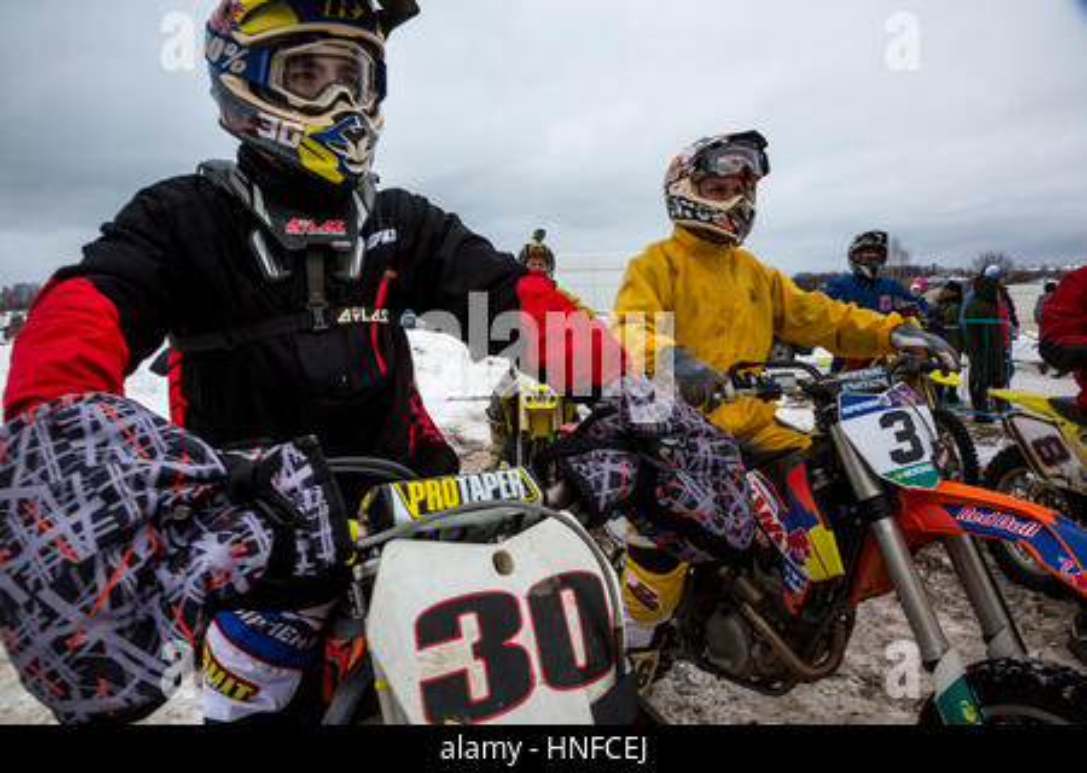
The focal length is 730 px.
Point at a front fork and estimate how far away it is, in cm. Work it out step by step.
Location: (916, 595)
Edge pixels: (839, 426), (979, 723)
Size in the image = sqrt((979 - 839)^2 + (723 - 426)^2) = 328 px
Real size ≈ 58.2 cm
Depth = focal length * real size / size in the image = 730 * 58.2 / 328 = 129.5 cm
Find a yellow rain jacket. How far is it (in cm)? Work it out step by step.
Location: (735, 320)
Edge pixels: (622, 286), (890, 351)
Size in the image = sqrt((890 - 622)^2 + (351 - 286)^2) = 276 px
Real size ≈ 73.5 cm
Depth = focal length * real size / size in the image = 730 * 73.5 / 276 = 194.4 cm
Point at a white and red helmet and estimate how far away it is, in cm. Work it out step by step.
Location: (716, 165)
Edge pixels: (687, 225), (752, 131)
Size in the image = sqrt((752 - 687)^2 + (225 - 131)^2) = 114 px
Real size ≈ 29.8 cm
Depth = focal length * real size / size in the image = 730 * 29.8 / 114 = 190.8 cm
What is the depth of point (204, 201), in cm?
105.4
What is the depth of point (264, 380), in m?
1.032
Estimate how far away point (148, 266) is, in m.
0.966
